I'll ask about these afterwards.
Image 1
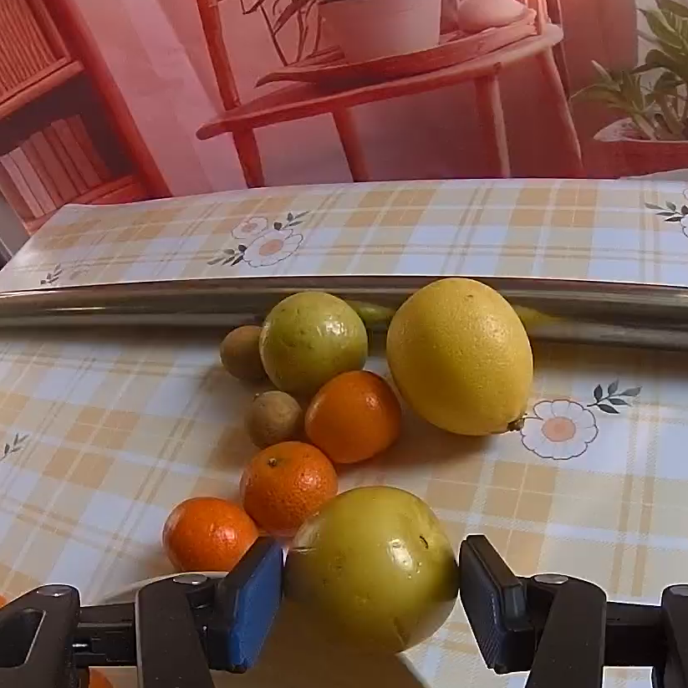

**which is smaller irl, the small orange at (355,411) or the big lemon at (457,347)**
The small orange

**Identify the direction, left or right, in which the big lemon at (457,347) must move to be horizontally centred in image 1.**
Left

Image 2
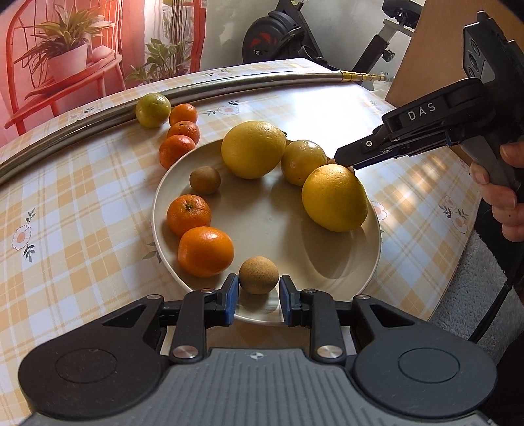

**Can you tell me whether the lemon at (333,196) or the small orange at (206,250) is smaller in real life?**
The small orange

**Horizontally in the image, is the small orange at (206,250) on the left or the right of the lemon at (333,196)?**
Left

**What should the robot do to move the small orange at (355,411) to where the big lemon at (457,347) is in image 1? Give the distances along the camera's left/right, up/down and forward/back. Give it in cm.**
Right: 3.6 centimetres / up: 2.3 centimetres / back: 2.0 centimetres

